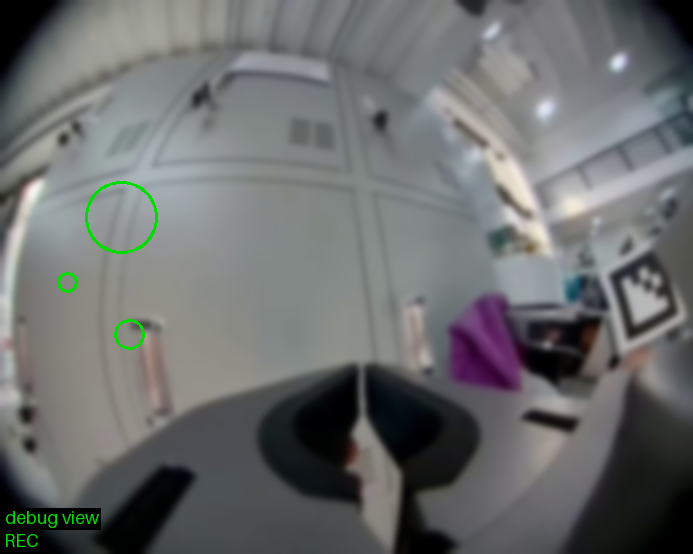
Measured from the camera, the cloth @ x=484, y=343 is 123 mm away.
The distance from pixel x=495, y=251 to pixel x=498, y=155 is 5963 mm.
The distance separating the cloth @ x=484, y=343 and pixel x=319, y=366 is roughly 154 mm.
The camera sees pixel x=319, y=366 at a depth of 160 mm.
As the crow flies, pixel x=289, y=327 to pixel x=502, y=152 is 6575 mm.
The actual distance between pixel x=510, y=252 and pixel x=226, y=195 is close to 706 mm.
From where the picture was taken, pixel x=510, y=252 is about 434 mm away.
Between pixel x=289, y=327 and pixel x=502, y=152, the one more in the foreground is pixel x=289, y=327.
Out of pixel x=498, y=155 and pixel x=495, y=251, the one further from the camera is pixel x=498, y=155.
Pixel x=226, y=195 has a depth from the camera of 161 mm.
